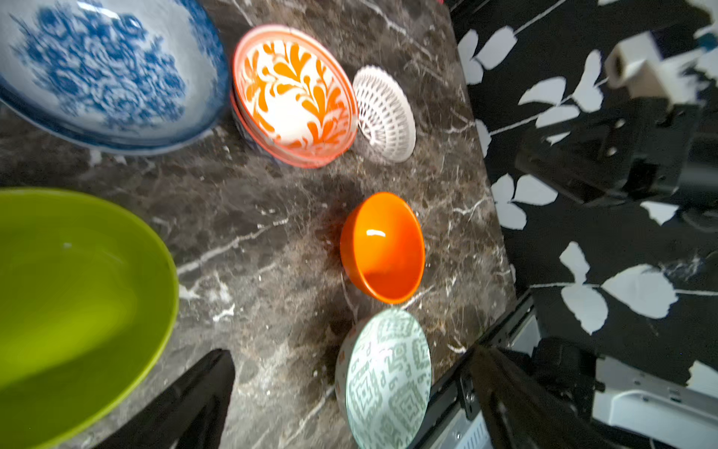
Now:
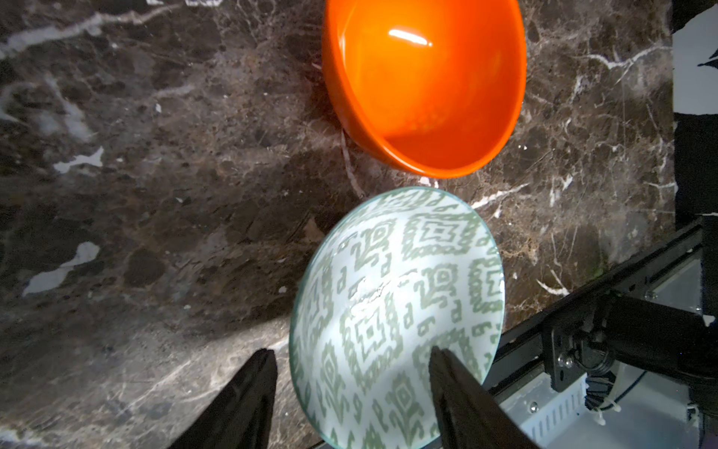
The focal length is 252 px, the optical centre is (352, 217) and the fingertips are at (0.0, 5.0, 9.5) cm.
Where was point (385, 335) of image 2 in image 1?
[372, 394]
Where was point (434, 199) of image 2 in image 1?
[394, 312]
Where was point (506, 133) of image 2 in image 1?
[421, 271]
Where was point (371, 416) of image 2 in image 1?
[375, 439]
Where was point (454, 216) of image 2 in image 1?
[403, 318]
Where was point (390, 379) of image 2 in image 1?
[379, 419]
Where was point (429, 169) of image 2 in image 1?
[390, 299]
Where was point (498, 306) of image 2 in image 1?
[428, 363]
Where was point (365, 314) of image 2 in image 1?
[360, 381]
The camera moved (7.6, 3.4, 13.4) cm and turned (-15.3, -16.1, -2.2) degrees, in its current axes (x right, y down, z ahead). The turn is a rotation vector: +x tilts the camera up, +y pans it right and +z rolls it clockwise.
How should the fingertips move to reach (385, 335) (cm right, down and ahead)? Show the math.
In image 1: (372, 394)
Lens distortion: small
Corrected for the turn = (372, 394) rotated by (15.3, 16.1, 2.2) degrees = (434, 316)
Shift in x = 434 - 385 = 49 px
Pixels from centre = 434 - 352 = 82 px
Depth = (focal length * move right - pixels from centre * move ahead) / shift = (252 * 7.6 - 82 * 13.4) / 49 = (1915.2 - 1098.8) / 49 = 816.4 / 49 = 16.7 cm
Right of the camera ~ 2.2 cm
Down from the camera ~ 7.3 cm
From the fingertips = (right, down, depth) - fingertips = (2.2, 7.3, 16.7) - (0.0, 5.0, 9.5) = (2.2, 2.3, 7.2) cm
Would the fingertips close on that exact spot? no
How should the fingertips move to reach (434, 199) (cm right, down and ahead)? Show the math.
In image 1: (394, 312)
Lens distortion: small, but non-square pixels can throw off triangulation
Depth ~ 12.2 cm
Right of the camera = (x - centre x) * depth / focal length = (434 - 352) * 12.2 / 252 = 4.0 cm
Down from the camera = (y - centre y) * depth / focal length = (199 - 217) * 12.2 / 252 = -0.9 cm
From the fingertips = (right, down, depth) - fingertips = (4.0, -0.9, 12.2) - (0.0, 5.0, 9.5) = (4.0, -5.9, 2.7) cm
Would the fingertips close on that exact spot? no
